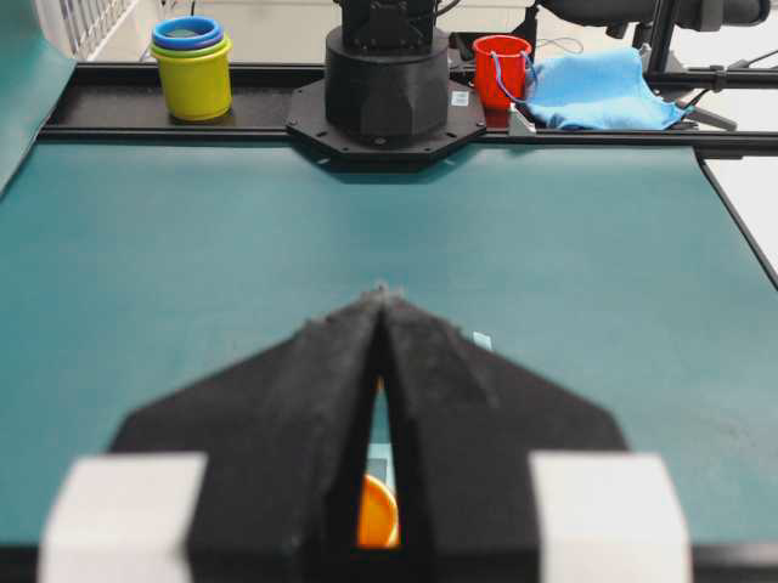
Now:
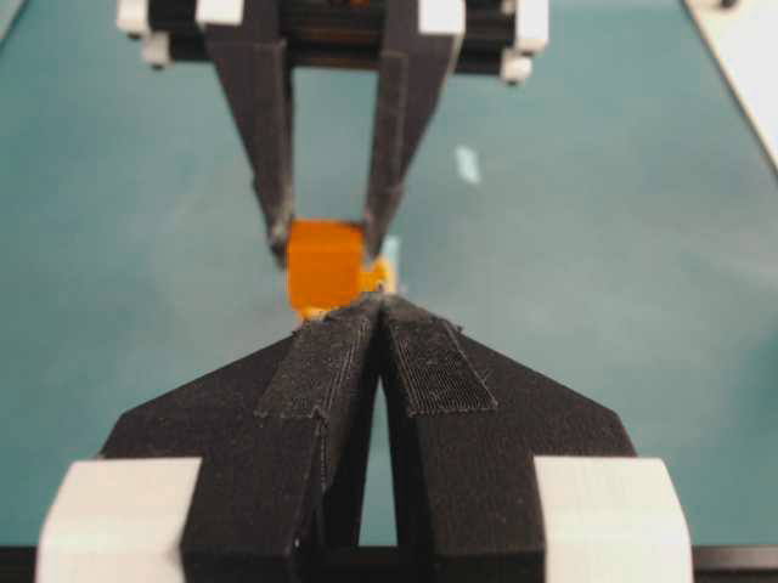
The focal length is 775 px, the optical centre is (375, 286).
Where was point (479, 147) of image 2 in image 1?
[495, 331]
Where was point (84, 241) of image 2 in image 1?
[51, 446]
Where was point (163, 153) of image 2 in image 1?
[149, 338]
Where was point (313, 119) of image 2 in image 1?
[314, 298]
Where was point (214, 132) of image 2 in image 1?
[206, 313]
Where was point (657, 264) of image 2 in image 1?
[704, 477]
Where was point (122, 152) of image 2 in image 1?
[104, 336]
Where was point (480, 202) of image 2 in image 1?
hidden
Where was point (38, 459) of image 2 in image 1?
out of view
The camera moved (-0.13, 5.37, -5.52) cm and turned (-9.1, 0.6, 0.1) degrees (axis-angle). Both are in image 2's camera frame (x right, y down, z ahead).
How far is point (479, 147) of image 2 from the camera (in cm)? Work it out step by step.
Match in image 1: (495, 331)
Lens distortion: small
Without the rotation = (495, 331) rotated by (9.1, -0.6, -0.1) degrees = (487, 207)
Parallax in y = 207 − 147 = 60 px
Pixels from centre = 207 − 286 = -79 px
Depth = (focal length × move down − pixels from centre × move ahead) / parallax = (775 × 5.37 − (-79) × (-5.52)) / 60 = (4161.75 − 436.08) / 60 = 3725.67 / 60 = 62.1 cm
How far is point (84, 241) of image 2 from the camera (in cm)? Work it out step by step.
Match in image 1: (51, 446)
Lens distortion: small
Without the rotation = (51, 446) rotated by (9.1, -0.6, -0.1) degrees = (48, 322)
Parallax in y = 322 − 241 = 81 px
Pixels from centre = 322 − 286 = 36 px
Depth = (focal length × move down − pixels from centre × move ahead) / parallax = (775 × 5.37 − 36 × (-5.52)) / 81 = (4161.75 − (-198.72)) / 81 = 4360.47 / 81 = 53.8 cm
